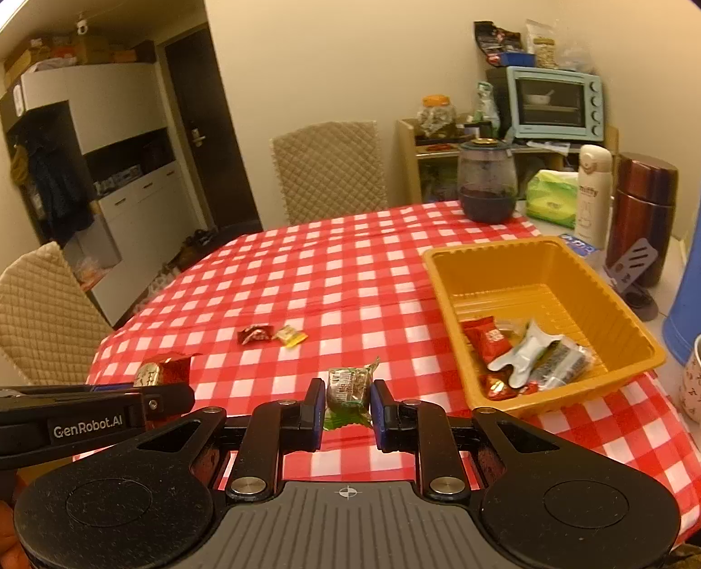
Looking through the camera, the spot at pixel (x=74, y=288) is about 85 centimetres away.
Between the spot at pixel (x=317, y=171) and the spot at pixel (x=522, y=143), the distance is 83 centimetres.
For the spot at pixel (x=317, y=171) versus the spot at pixel (x=505, y=166), the deeper object is the spot at pixel (x=317, y=171).
From the viewpoint of this photo, the spot at pixel (x=191, y=145) is 290 centimetres away.
The distance between the lens and the spot at pixel (x=204, y=271) is 70 centimetres.
Measured from the camera, the spot at pixel (x=522, y=143) is 112 centimetres away.
The spot at pixel (x=83, y=119) sits 160 centimetres from the camera.
